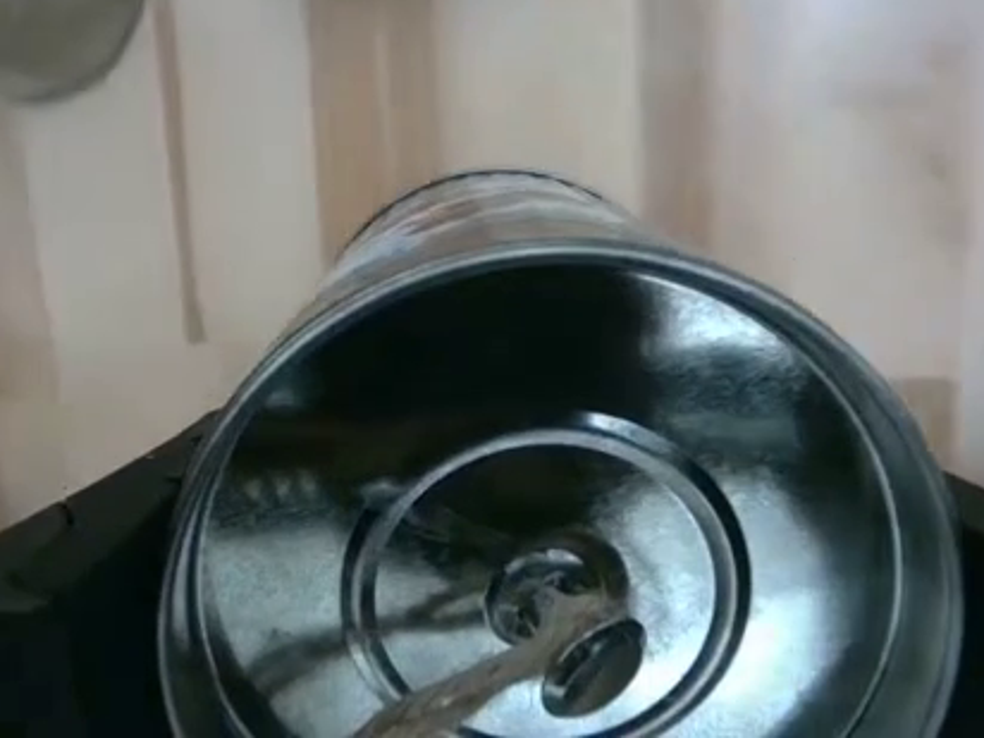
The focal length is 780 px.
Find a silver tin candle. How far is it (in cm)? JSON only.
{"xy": [557, 502], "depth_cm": 7.1}
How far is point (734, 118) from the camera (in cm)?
20.7
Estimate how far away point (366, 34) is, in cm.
21.2
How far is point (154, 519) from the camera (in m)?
0.07
